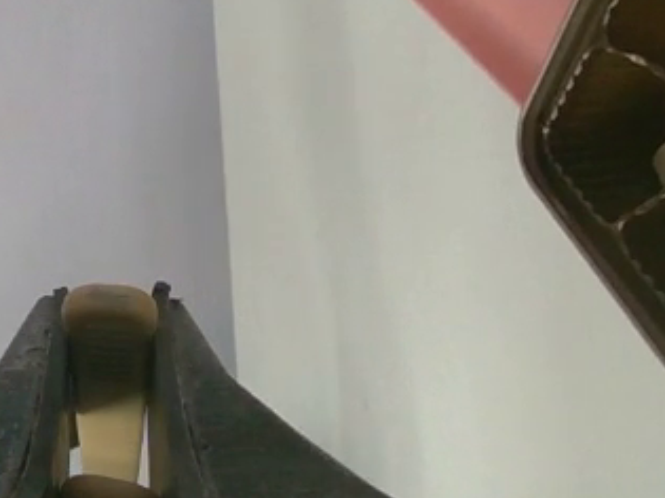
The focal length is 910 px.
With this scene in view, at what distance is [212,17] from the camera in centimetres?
79.4

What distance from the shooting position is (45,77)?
2.419ft

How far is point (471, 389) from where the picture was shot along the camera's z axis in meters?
0.468

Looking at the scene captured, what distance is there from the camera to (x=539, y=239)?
40.8 cm

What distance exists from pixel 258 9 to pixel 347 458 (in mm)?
316

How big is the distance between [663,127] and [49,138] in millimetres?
544

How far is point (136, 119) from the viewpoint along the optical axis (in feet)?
2.542

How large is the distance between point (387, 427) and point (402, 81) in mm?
200

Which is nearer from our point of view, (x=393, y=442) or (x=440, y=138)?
(x=440, y=138)

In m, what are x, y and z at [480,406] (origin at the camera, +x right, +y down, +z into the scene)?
(0.067, 0.075, 0.465)

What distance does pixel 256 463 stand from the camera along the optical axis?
0.082m

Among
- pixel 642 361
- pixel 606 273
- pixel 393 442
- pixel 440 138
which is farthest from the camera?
pixel 393 442

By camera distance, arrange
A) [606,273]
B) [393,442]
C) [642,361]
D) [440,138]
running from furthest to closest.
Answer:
1. [393,442]
2. [440,138]
3. [642,361]
4. [606,273]

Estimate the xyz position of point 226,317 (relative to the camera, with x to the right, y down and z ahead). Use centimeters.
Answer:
(-9.7, 6.2, 82.7)

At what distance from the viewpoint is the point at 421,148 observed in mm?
482

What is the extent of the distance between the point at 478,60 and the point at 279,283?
12.14 inches

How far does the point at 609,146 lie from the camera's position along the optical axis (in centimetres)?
32.0

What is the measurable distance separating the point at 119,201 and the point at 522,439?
17.71 inches

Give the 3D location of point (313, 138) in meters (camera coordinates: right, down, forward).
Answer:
(-0.014, -0.071, 0.594)

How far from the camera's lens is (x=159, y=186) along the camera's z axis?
0.790m

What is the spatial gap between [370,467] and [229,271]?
0.292 meters

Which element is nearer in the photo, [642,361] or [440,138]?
[642,361]

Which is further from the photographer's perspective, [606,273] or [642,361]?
[642,361]
